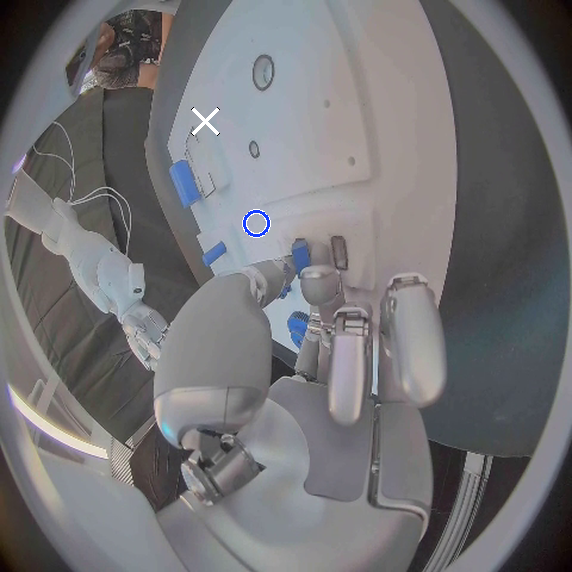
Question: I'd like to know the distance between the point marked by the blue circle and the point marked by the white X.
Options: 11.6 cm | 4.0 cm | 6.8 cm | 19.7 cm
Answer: 11.6 cm

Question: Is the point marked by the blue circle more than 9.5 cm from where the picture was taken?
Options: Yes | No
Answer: Yes

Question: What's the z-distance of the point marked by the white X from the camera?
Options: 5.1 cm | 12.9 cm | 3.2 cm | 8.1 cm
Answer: 12.9 cm

